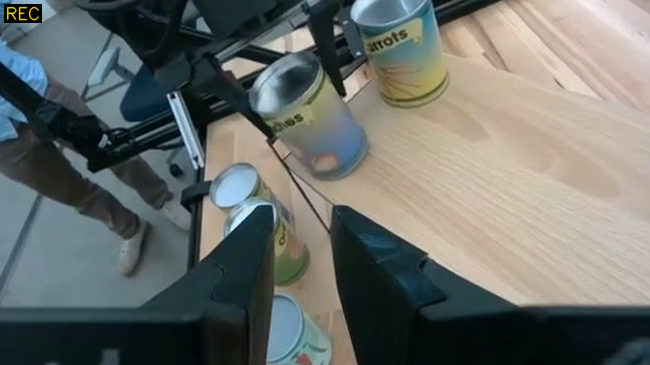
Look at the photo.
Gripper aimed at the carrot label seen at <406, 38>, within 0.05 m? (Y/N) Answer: N.
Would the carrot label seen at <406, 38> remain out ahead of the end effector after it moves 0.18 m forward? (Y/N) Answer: Y.
